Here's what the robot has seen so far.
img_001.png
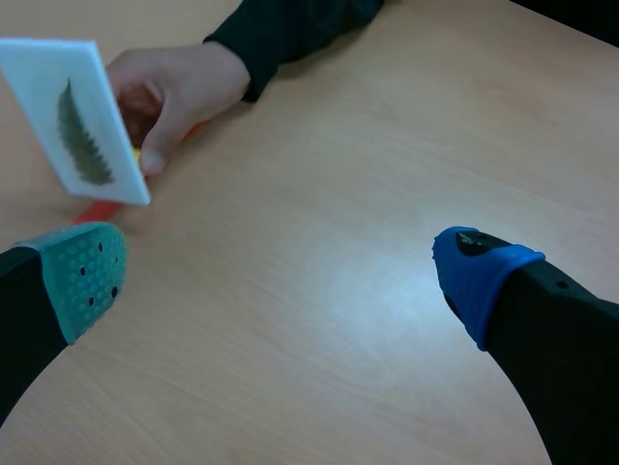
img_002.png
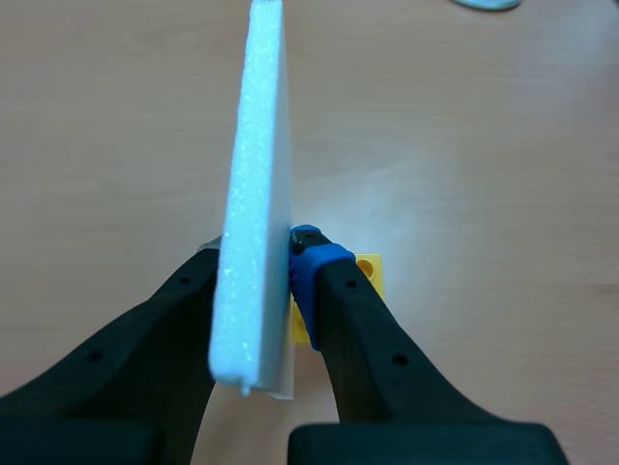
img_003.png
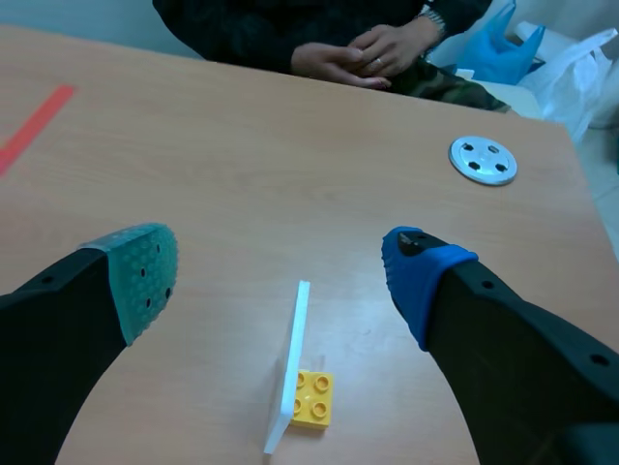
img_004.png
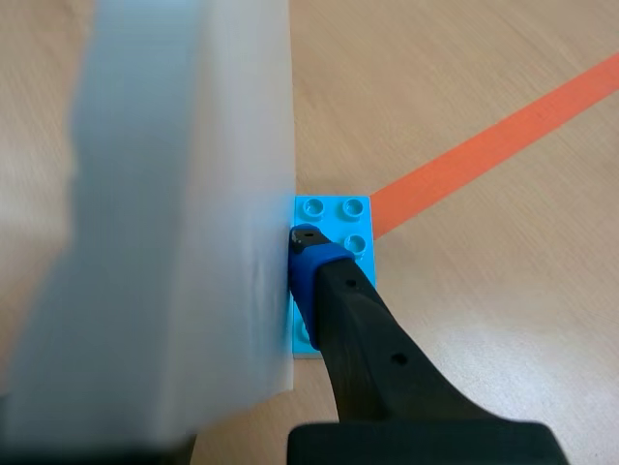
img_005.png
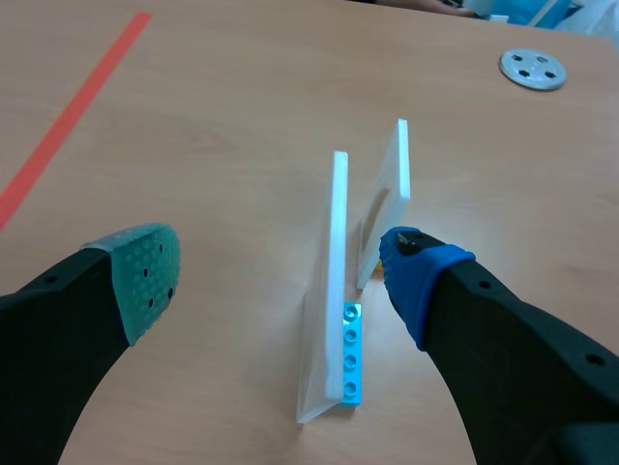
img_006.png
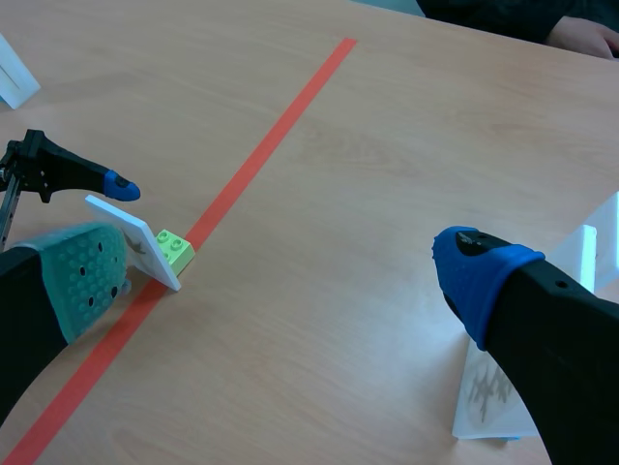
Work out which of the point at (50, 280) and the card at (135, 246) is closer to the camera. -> the point at (50, 280)
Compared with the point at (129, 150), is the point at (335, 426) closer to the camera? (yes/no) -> yes
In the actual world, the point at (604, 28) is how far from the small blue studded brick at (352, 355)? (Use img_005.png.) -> 164.2 centimeters
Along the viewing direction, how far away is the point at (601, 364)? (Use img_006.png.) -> 6.1 centimeters
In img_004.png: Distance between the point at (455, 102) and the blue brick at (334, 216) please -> 12.6 centimeters
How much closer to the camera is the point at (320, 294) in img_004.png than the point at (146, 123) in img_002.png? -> 12.4 centimeters
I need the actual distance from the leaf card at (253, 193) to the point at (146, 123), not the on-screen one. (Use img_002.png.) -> 18.8 centimeters
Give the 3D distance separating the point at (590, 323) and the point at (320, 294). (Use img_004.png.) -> 14.8 centimeters
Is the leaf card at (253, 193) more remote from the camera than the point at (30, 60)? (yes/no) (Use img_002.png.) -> no
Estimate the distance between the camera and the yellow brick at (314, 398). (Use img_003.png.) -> 24.8 centimeters
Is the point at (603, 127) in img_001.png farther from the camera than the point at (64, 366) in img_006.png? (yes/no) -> yes
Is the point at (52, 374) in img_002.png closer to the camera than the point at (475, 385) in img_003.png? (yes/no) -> yes
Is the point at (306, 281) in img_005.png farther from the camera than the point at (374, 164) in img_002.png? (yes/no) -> yes
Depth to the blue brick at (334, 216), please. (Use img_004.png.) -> 15.5 centimeters
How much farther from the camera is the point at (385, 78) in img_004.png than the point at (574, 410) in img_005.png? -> 16.8 centimeters
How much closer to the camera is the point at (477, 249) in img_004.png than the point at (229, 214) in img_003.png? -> 17.0 centimeters
